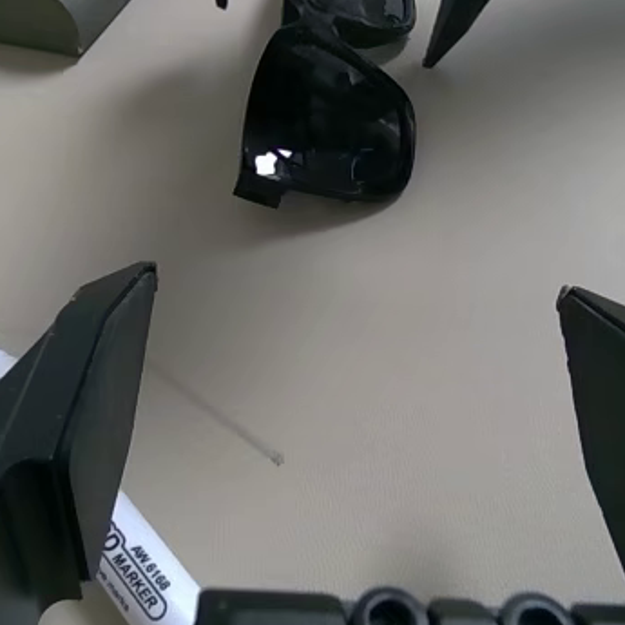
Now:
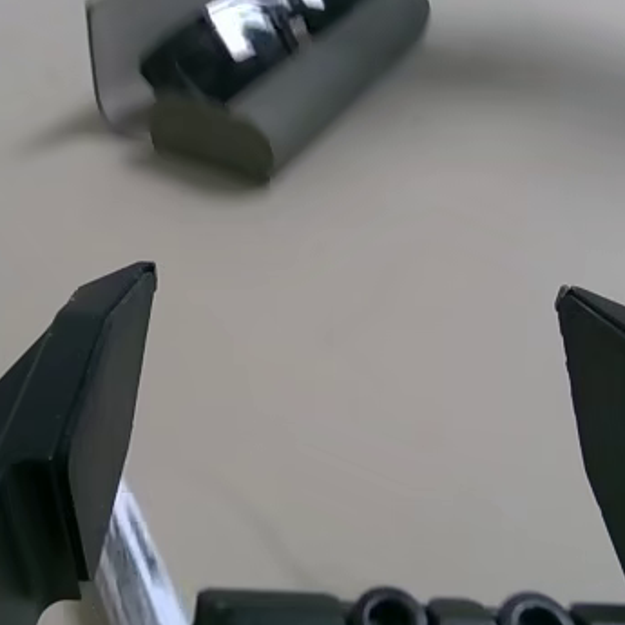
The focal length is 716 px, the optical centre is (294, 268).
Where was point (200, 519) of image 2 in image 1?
hidden
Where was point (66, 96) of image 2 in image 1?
out of view
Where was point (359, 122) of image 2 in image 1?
out of view
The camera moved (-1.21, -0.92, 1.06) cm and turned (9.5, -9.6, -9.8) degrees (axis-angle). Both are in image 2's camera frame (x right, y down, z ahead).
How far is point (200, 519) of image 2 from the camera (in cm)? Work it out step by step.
In image 1: hidden, so can't triangulate
Depth by eye ≈ 16.4 cm
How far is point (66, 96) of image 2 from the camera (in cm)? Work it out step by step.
In image 1: out of view, so can't triangulate
Depth by eye ≈ 31.7 cm
